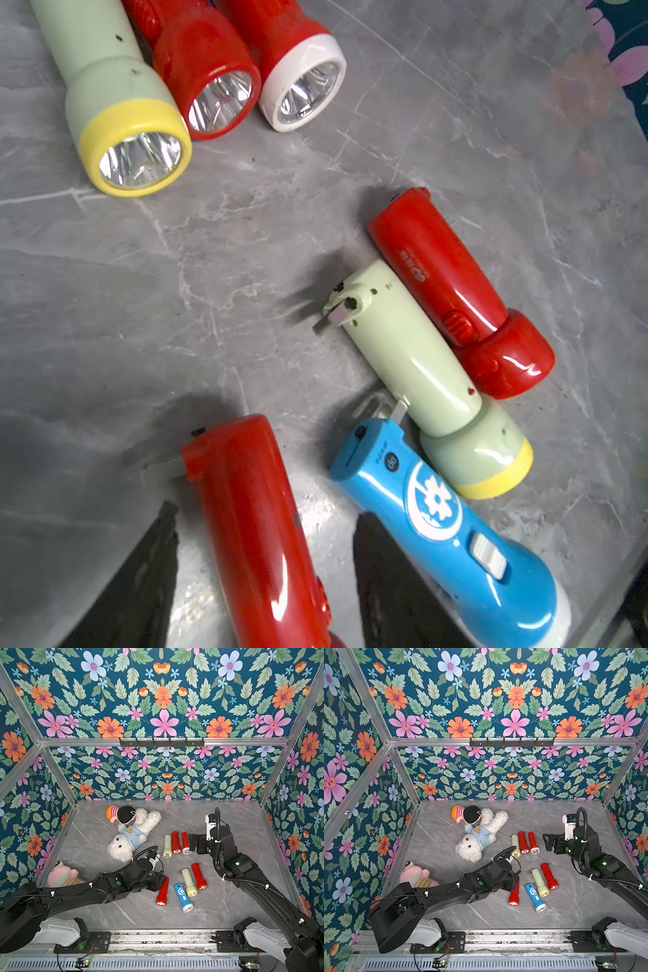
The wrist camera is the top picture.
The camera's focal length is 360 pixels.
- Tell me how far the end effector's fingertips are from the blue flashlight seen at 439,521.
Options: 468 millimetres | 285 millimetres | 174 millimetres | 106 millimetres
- 106 millimetres
